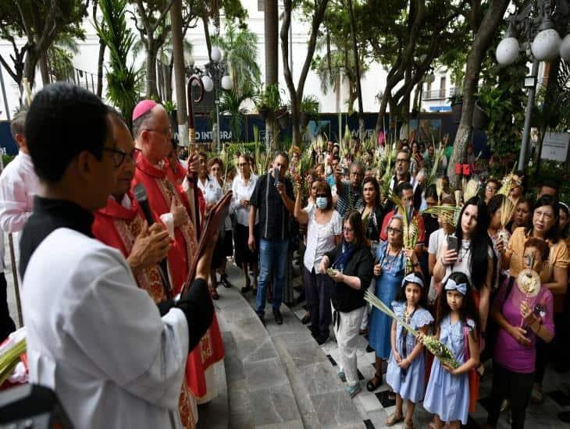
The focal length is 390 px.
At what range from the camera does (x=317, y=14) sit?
32.7 ft

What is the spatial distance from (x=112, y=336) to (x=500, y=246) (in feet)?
11.7

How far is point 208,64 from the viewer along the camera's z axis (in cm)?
1102

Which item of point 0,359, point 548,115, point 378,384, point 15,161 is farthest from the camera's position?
point 548,115

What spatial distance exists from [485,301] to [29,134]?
301 centimetres

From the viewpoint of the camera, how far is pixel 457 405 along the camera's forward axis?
2.74m

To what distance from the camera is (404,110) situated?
54.0 feet

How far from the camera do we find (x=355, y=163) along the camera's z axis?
545 centimetres

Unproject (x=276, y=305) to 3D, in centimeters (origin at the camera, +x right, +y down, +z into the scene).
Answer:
(-10, 106, 458)

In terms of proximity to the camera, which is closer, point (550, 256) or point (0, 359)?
point (0, 359)

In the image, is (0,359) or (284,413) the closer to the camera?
(0,359)

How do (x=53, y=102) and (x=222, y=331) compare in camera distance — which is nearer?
(x=53, y=102)

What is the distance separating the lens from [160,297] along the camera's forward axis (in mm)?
2023

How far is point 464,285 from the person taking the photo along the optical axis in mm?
2707

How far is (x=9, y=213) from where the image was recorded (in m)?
2.31

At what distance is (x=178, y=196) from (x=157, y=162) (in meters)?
0.29

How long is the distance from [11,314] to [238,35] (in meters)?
27.6

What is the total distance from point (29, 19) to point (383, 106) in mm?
11764

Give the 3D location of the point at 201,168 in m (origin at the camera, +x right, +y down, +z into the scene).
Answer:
(-1.06, -0.59, 4.97)

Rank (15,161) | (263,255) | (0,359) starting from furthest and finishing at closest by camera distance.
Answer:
(263,255)
(15,161)
(0,359)

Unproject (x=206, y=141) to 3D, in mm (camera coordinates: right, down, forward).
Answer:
(-3371, -3136, 16828)

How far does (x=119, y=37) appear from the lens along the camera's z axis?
356 cm

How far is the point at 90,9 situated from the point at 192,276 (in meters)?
22.4
